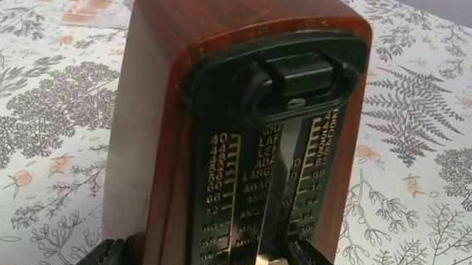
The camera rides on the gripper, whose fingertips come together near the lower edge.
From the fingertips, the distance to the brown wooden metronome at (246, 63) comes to 60 mm.
